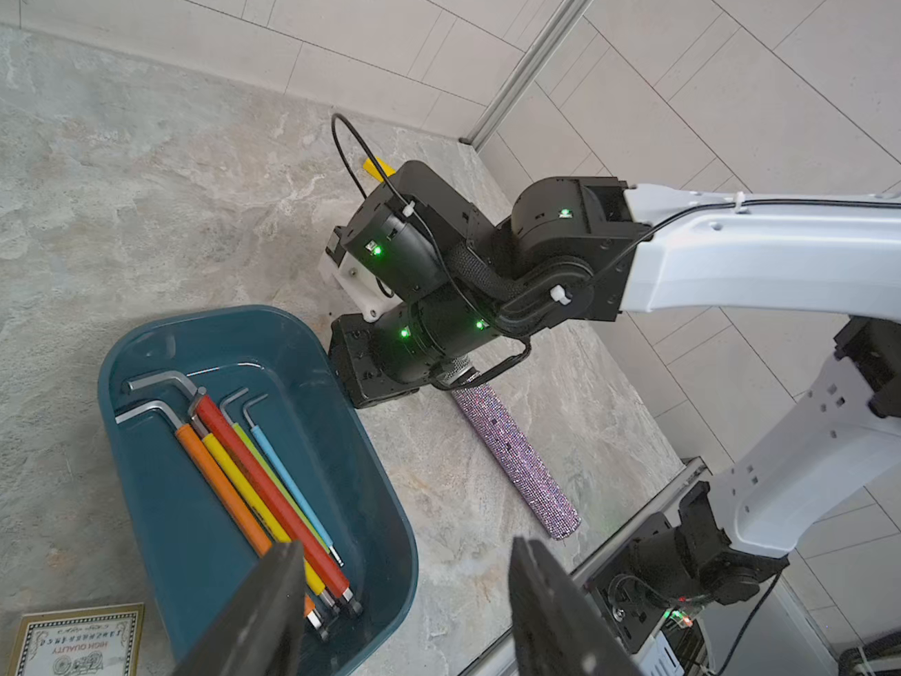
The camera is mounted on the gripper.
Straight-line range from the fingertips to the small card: 0.262 m.
